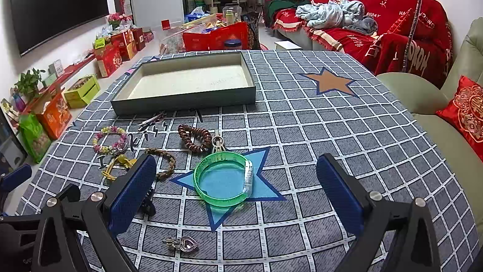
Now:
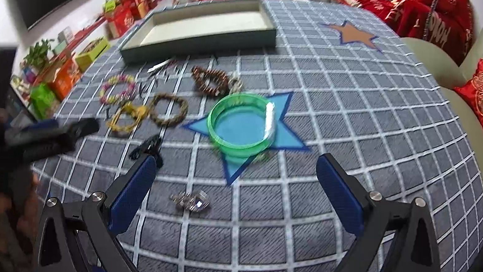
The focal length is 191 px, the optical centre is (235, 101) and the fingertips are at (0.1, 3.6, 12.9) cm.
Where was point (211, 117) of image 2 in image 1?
[196, 173]
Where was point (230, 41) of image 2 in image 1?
[212, 98]
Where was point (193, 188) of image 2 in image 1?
[183, 233]
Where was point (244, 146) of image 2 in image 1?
[226, 198]
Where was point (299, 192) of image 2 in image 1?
[275, 235]
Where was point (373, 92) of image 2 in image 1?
[346, 140]
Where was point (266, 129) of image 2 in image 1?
[244, 184]
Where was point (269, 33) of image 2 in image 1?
[249, 90]
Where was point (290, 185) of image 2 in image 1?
[266, 229]
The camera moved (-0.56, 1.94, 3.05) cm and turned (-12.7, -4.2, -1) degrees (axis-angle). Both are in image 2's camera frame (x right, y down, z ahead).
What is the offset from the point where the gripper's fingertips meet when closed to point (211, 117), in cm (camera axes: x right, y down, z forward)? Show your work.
Match in image 1: (196, 173)
Lens distortion: too large to triangulate
Depth by eye ~ 20.3 cm
Right of the camera = (x - centre x) * depth / focal length = (211 - 235) * 20.3 / 191 = -2.6 cm
Down from the camera = (y - centre y) * depth / focal length = (117 - 101) * 20.3 / 191 = 1.7 cm
From the fingertips = (right, down, depth) - fingertips = (-2.6, 1.7, 20.3) - (0.1, 3.6, 12.9) = (-2.7, -1.9, 7.4) cm
If I closed now, would that point be between the fingertips? no
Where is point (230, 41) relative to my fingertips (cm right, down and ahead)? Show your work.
Match in image 1: (212, 98)
Lens distortion: too large to triangulate
Depth by eye ~ 30.4 cm
Right of the camera ~ -0.9 cm
Down from the camera ~ -10.0 cm
From the fingertips = (right, down, depth) - fingertips = (-0.9, -10.0, 30.4) - (0.1, 3.6, 12.9) = (-1.0, -13.6, 17.5) cm
If I closed now, would that point be between the fingertips? no
